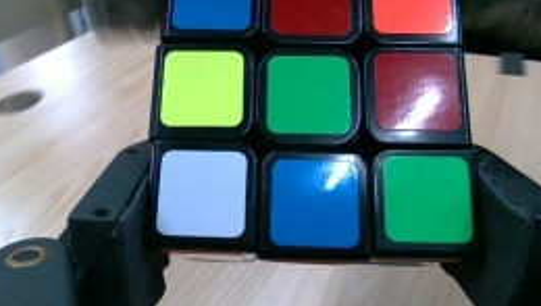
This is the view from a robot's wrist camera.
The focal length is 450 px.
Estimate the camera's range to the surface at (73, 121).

41.2 centimeters

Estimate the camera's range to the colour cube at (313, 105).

9.1 centimeters

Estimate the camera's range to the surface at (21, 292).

6.1 centimeters

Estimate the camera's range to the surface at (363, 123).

9.1 centimeters

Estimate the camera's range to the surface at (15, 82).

49.5 centimeters

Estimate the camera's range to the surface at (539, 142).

34.0 centimeters

